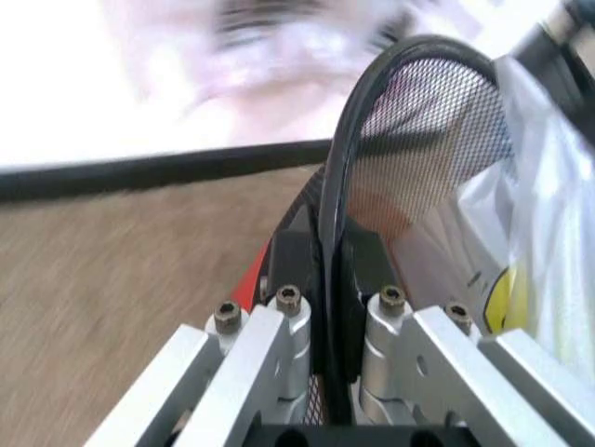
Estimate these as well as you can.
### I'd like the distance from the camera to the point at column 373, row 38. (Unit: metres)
0.329 m

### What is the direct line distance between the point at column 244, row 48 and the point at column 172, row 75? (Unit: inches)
2.6 in

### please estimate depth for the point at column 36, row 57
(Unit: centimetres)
23.0 cm

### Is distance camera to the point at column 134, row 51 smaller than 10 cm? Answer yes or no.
No

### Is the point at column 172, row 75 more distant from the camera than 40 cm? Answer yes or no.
No

